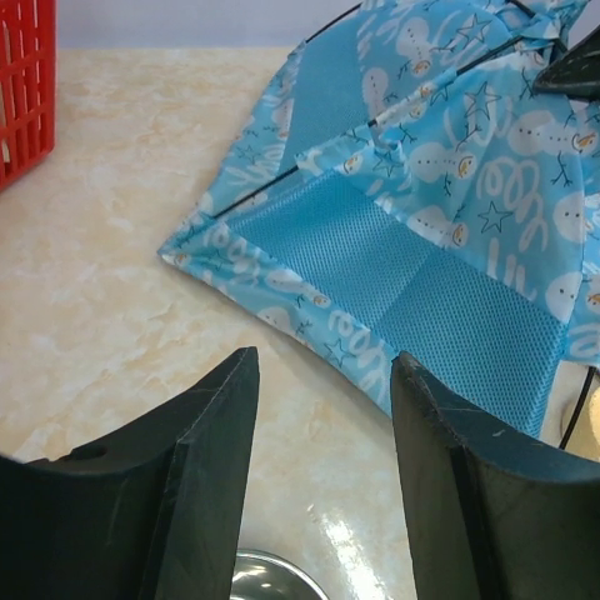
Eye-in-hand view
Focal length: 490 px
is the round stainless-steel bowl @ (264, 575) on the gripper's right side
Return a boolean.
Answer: False
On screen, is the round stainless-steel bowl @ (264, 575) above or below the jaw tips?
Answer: Below
